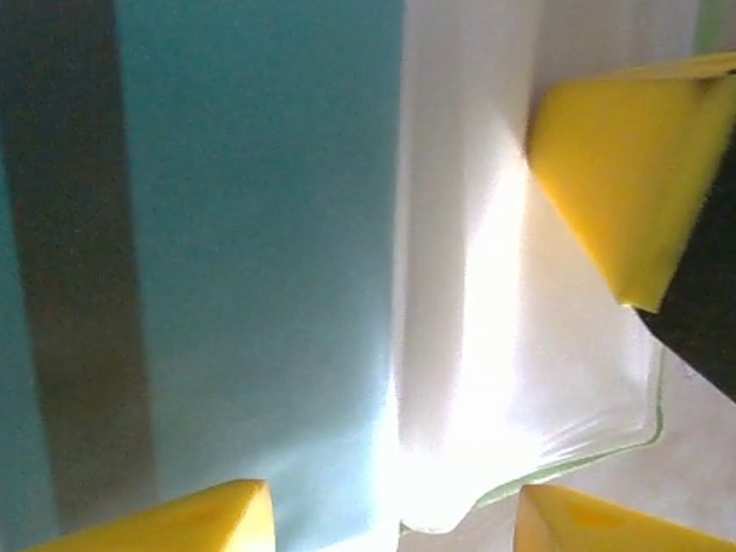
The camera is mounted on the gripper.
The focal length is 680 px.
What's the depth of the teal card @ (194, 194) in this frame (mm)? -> 92 mm
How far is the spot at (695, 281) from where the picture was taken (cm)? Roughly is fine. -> 8 cm
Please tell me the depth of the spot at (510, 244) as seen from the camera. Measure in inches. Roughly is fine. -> 5 in
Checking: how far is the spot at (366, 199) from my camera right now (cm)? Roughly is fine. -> 11 cm
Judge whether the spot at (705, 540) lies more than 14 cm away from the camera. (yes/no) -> no
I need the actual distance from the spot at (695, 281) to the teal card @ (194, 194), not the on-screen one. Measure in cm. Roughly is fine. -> 7 cm
